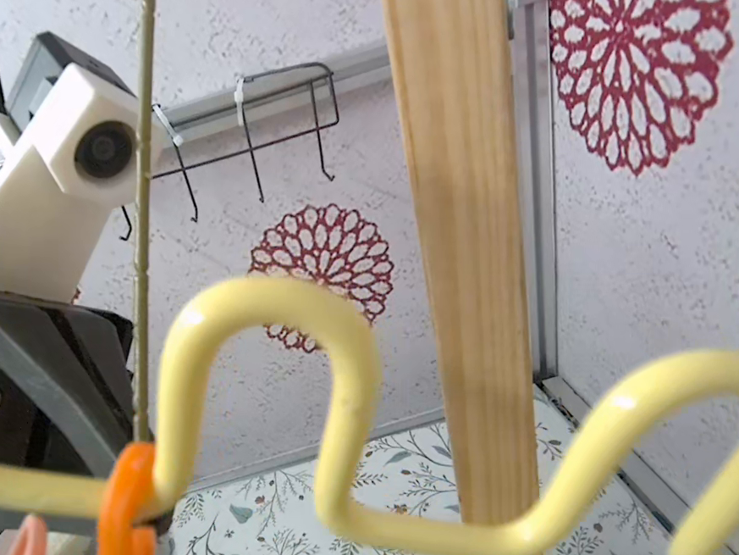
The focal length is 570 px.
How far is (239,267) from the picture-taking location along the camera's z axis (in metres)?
0.621

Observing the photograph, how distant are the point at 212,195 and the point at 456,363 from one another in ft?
1.189

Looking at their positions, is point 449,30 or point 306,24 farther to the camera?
point 306,24

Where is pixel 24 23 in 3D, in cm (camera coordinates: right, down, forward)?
(-31.4, -21.6, 48.9)

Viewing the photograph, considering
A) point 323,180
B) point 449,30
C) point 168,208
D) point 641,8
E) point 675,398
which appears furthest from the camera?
point 323,180

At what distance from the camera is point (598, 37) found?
0.529 m

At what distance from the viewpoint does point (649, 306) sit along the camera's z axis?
540 millimetres

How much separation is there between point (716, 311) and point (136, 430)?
17.72 inches

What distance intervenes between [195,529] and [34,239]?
0.479 m

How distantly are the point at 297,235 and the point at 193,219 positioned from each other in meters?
0.114

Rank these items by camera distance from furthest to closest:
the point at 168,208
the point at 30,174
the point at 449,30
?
the point at 168,208 > the point at 449,30 > the point at 30,174

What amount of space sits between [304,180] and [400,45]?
0.359 m

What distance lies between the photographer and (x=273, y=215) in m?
0.610

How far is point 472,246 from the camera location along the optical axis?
0.292 metres

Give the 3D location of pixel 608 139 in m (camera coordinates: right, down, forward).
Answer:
(0.197, -0.107, 0.547)

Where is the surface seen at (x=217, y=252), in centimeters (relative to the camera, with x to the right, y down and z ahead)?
(-17.1, -2.5, 60.9)

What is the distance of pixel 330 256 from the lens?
25.38 inches

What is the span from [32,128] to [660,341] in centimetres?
51.9

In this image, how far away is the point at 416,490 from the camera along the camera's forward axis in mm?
578

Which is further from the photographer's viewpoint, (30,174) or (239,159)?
(239,159)

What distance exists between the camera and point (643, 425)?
72 mm

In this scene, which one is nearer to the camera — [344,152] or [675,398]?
[675,398]

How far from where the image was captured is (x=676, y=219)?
1.602 feet
